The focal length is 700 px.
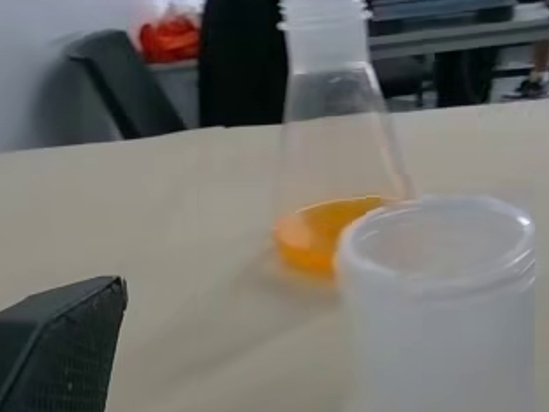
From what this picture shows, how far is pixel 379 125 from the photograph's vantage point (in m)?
0.361

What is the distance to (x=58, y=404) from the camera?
2.91 inches

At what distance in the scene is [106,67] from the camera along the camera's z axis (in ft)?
3.615

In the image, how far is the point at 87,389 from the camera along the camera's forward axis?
0.271ft

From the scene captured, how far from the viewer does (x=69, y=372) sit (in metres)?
0.078

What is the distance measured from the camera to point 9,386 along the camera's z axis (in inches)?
2.59
